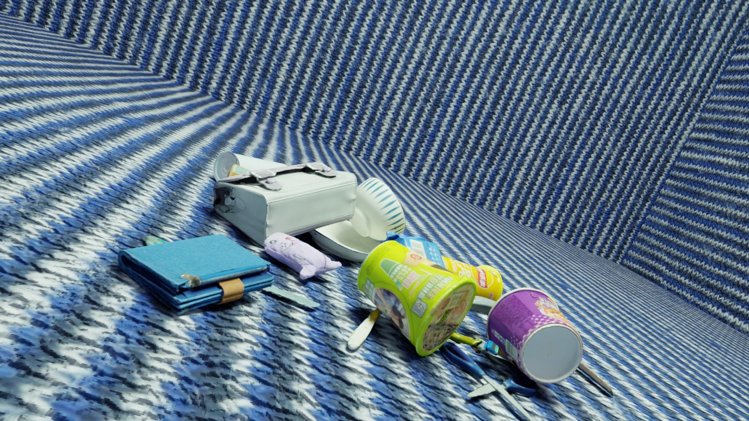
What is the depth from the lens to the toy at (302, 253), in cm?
75.8
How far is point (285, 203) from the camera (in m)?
0.83
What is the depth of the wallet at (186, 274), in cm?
57.6
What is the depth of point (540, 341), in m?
0.66
